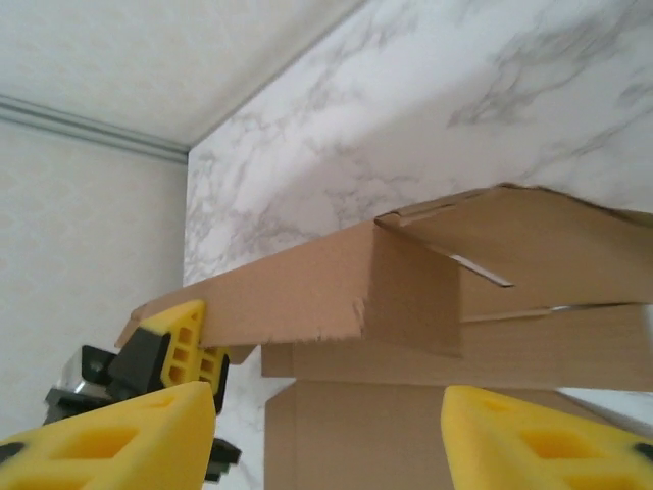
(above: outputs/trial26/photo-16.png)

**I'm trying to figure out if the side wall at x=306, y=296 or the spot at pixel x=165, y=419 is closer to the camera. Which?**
The spot at pixel x=165, y=419 is closer to the camera.

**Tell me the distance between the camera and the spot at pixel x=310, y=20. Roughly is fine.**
Roughly 19 in from the viewpoint.

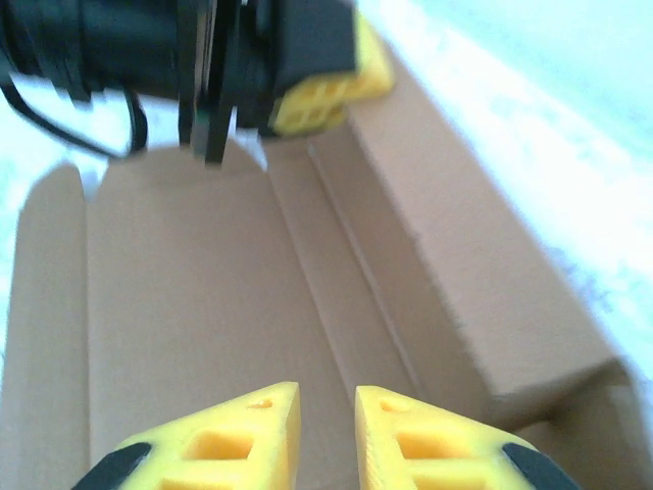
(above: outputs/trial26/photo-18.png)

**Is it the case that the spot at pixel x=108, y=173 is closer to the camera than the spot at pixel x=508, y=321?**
no

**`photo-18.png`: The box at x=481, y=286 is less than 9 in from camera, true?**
yes

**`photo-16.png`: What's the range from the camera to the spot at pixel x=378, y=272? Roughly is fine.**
6 in from the camera.

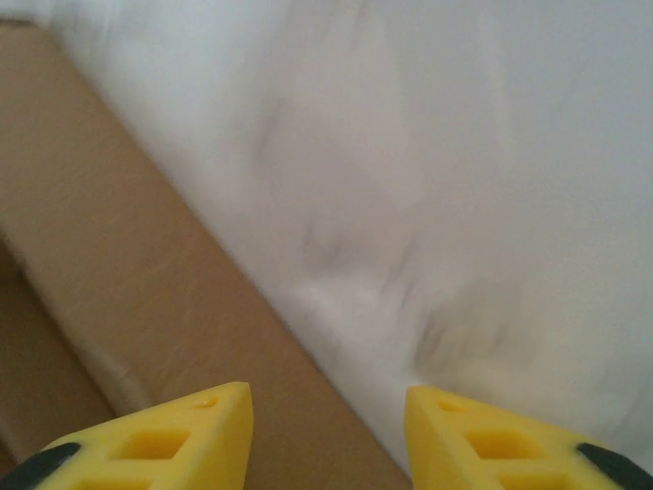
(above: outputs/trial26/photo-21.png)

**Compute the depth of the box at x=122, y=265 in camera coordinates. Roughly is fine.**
Depth: 4 in.

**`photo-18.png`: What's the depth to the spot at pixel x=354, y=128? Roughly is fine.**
Roughly 7 in.

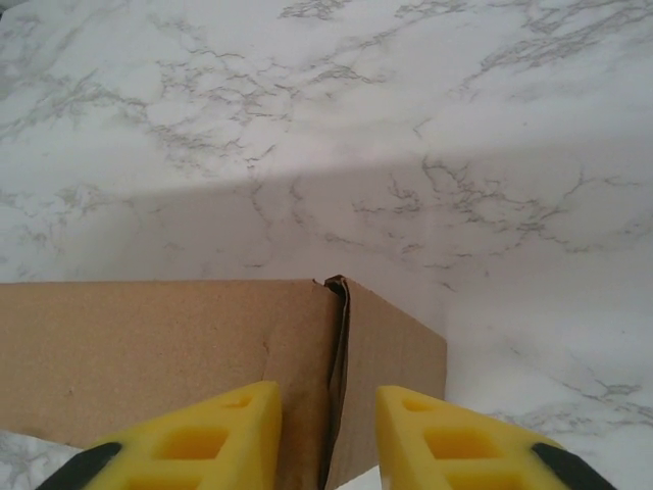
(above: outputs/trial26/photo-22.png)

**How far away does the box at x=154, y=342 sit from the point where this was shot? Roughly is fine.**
I'd say 5 in.

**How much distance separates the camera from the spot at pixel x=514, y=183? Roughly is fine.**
About 10 in from the camera.

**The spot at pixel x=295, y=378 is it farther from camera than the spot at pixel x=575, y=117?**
no

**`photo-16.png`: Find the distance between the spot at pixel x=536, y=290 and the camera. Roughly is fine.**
Its depth is about 8 in.

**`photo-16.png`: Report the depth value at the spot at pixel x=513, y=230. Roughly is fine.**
I'd estimate 6 in.

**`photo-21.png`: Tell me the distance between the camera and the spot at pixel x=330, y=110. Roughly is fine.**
The depth is 3 in.

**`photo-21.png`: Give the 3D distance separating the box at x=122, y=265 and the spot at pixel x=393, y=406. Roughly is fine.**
It's about 3 in.

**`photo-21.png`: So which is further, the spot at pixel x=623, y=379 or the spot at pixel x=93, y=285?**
That would be the spot at pixel x=93, y=285.

